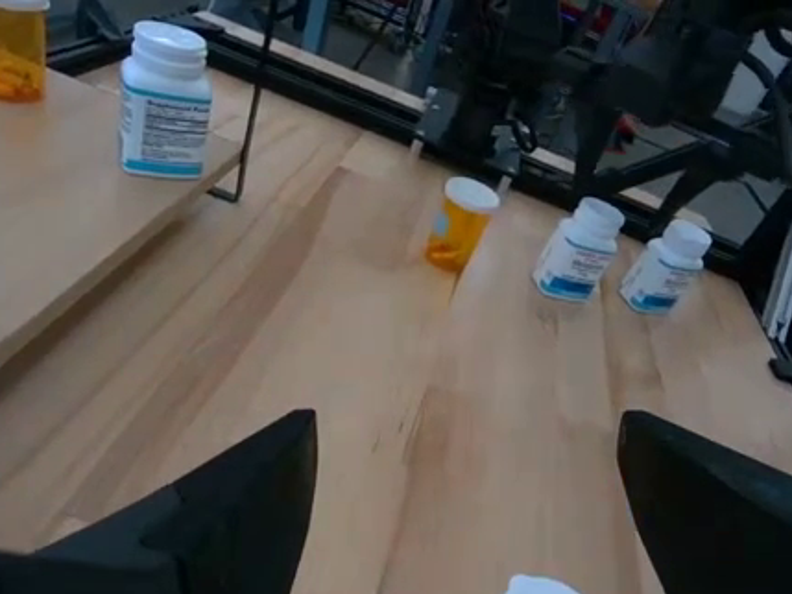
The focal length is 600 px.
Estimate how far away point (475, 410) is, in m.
0.385
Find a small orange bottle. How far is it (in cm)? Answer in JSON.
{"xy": [15, 28], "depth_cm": 36.1}
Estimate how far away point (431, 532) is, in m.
0.305
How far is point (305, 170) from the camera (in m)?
0.556
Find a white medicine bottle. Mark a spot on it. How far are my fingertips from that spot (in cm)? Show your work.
Where the fingertips would meet: at (478, 443), depth ≈ 11.0 cm
White medicine bottle: at (576, 257), depth ≈ 50.5 cm
Ahead = object depth − fingertip depth = 50.5 − 11.0 = 39.5 cm
Right of the fingertips ≈ 12.0 cm
Down from the fingertips ≈ -8.8 cm
Total distance = √(ahead² + right² + down²) = √(39.5² + 12.0² + (-8.8)²) = 42.2 cm
